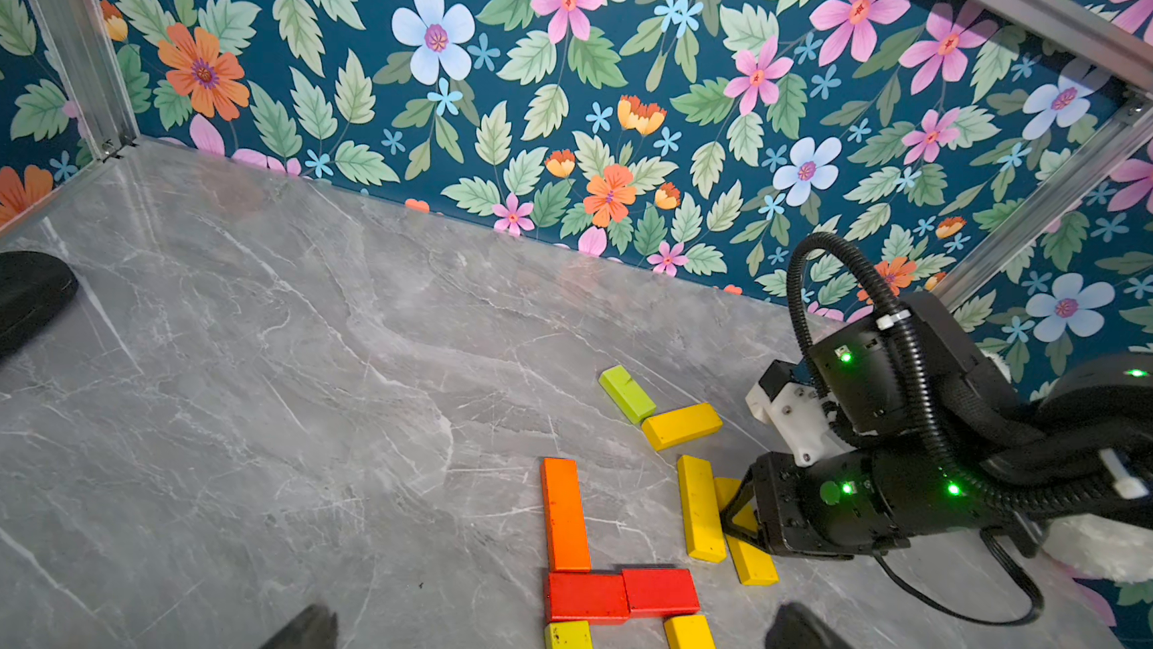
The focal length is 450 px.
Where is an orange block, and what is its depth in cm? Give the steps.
Pixel: (564, 506)
Edge pixels: (560, 459), (570, 571)
Apparent size = √((570 - 560)² + (571 - 459)²) = 112 px
True size ≈ 8.6 cm
Depth = focal length · true size / apparent size = 450 · 8.6 / 112 = 34.6 cm
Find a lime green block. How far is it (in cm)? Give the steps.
Pixel: (617, 383)
Edge pixels: (607, 369), (647, 417)
Apparent size = √((647 - 607)² + (417 - 369)²) = 62 px
True size ≈ 6.3 cm
Depth = focal length · true size / apparent size = 450 · 6.3 / 62 = 45.7 cm
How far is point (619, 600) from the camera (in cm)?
32.9
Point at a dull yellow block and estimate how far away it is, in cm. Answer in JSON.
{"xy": [706, 545], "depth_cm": 38.4}
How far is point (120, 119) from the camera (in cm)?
52.0
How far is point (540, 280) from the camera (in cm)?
56.9
